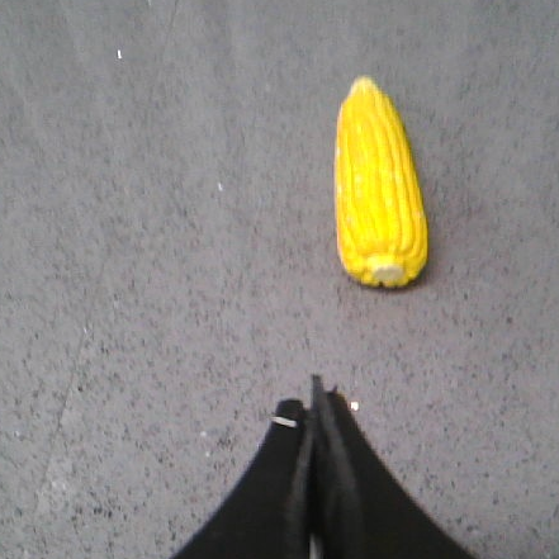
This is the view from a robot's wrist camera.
The corn @ (380, 222) lies roughly 23.6 centimetres from the fingertips.
